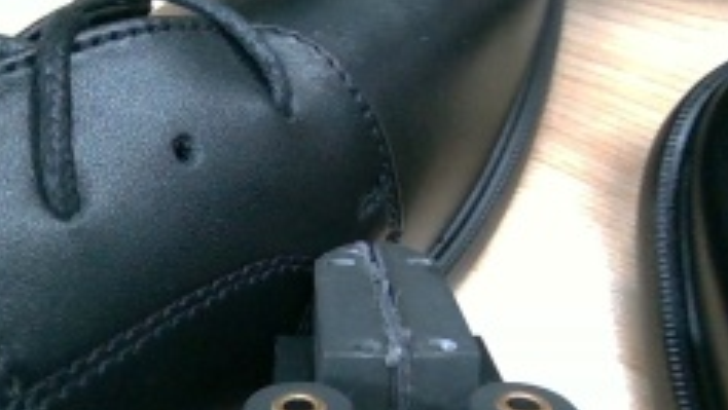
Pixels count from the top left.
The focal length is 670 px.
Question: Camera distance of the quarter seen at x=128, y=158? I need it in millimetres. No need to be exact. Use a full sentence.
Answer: The quarter seen at x=128, y=158 lies at roughly 80 millimeters from the camera.

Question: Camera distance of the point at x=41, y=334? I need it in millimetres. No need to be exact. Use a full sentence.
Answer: The point at x=41, y=334 lies at roughly 87 millimeters from the camera.

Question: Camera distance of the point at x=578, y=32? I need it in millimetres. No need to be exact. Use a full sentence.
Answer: The point at x=578, y=32 lies at roughly 197 millimeters from the camera.

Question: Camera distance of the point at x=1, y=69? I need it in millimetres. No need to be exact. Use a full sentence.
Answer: The point at x=1, y=69 lies at roughly 78 millimeters from the camera.

